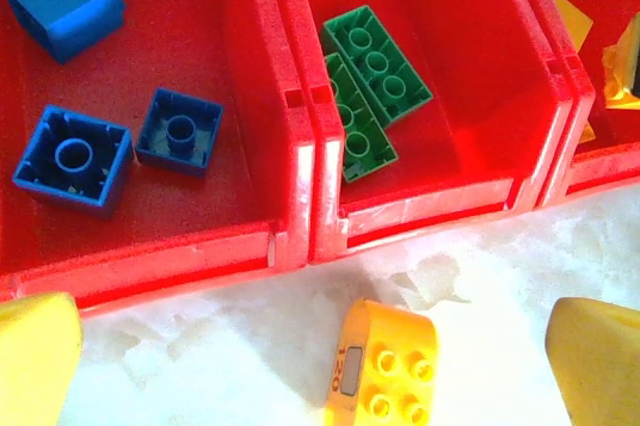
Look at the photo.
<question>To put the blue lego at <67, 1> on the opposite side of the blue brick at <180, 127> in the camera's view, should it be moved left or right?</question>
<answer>right</answer>
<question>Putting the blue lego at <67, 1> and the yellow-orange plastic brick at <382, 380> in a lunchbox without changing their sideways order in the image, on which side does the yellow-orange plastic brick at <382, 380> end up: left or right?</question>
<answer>right</answer>
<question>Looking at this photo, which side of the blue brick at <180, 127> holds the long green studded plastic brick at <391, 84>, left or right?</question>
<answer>right</answer>
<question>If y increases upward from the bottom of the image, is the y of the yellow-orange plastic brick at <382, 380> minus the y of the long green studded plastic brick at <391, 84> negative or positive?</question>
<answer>negative</answer>
